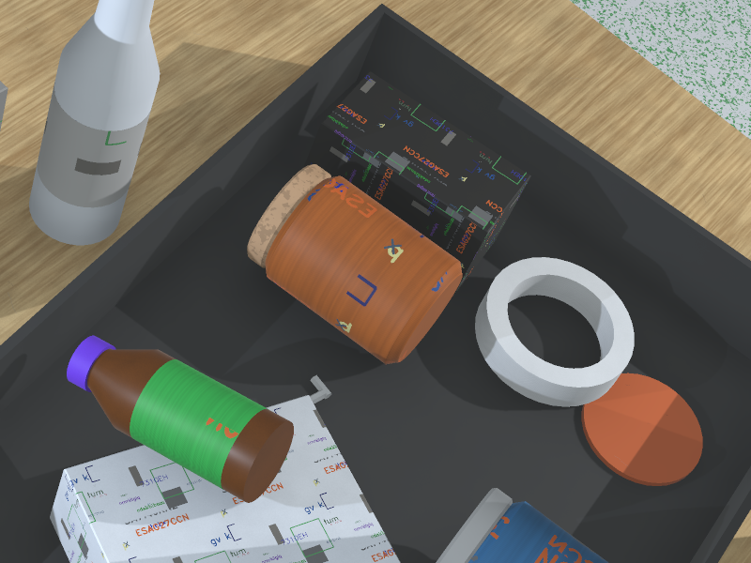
Query: Is the distance from the camera to the spot at x=152, y=306 greater than the distance to the spot at x=697, y=32? Write 1 for yes and 0 for no.
Result: 0
Query: What's the depth of the box located at x=420, y=169 in this frame? Roughly is fine. Tell me briefly.
Result: Roughly 1179 millimeters from the viewpoint.
Query: Identify the one closer to the camera: the spot at x=321, y=478 or the spot at x=632, y=180. Answer in a sentence.
Result: The spot at x=321, y=478 is closer to the camera.
Query: If I'm looking through this camera, how far away is the coaster located at x=643, y=431? Roughly is fine. Tell me briefly.
Result: Roughly 1196 millimeters.
Query: How far is the jar located at x=354, y=263 from me, looking through this camera? Roughly is fine. Answer in a sentence.
Result: The jar located at x=354, y=263 sits about 1121 millimeters away.
